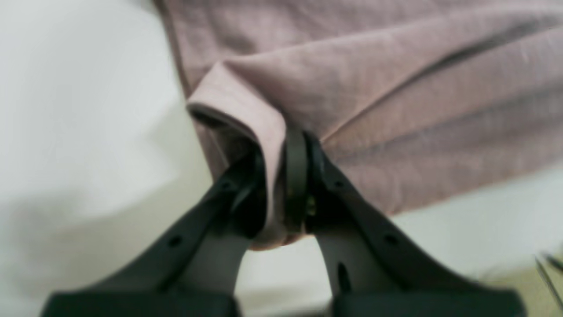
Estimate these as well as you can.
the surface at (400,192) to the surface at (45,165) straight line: 206mm.
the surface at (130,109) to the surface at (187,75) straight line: 38mm.
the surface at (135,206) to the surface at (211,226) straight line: 99mm.
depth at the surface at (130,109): 129mm.
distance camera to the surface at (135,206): 140mm.
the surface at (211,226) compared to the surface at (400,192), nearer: The surface at (211,226).
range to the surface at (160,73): 123mm.
